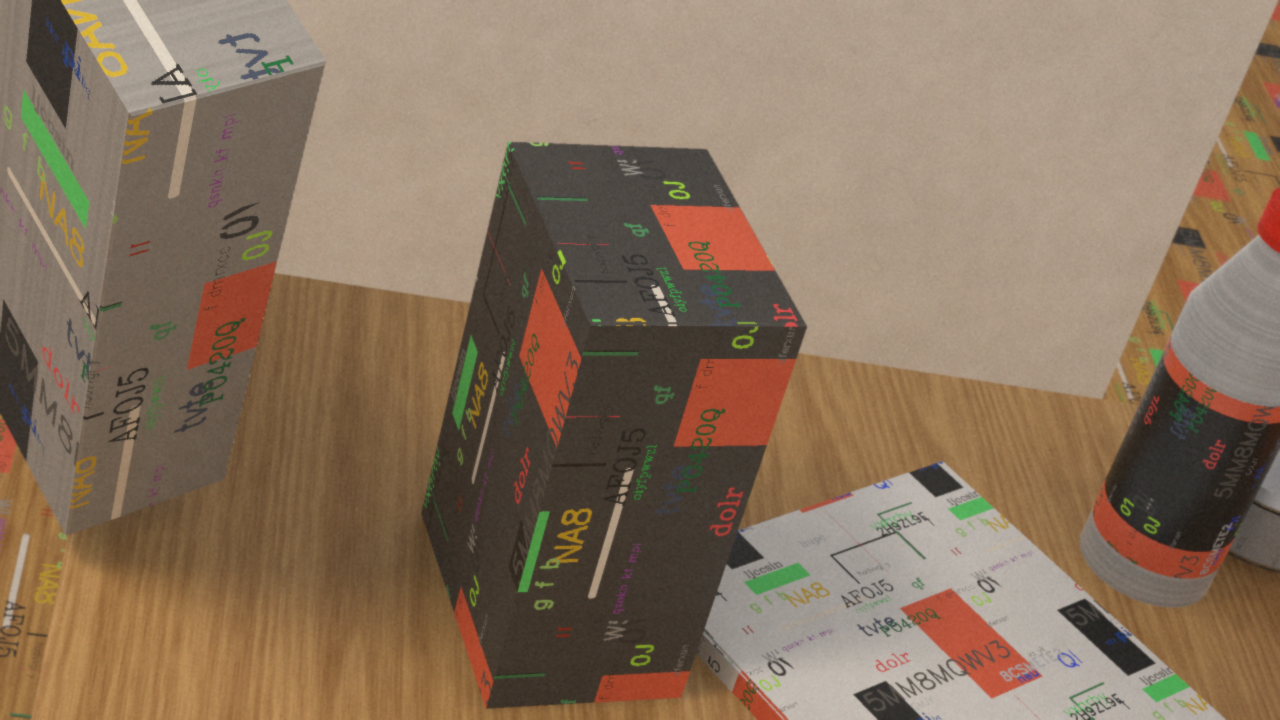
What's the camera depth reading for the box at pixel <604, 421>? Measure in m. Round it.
Close to 0.69 m.
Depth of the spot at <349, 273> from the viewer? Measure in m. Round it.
About 1.36 m from the camera.
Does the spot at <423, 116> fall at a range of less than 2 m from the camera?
Yes.
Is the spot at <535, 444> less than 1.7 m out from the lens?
Yes.
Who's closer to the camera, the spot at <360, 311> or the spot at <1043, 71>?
the spot at <360, 311>
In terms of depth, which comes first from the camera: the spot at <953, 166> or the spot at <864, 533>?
The nearer one is the spot at <864, 533>.
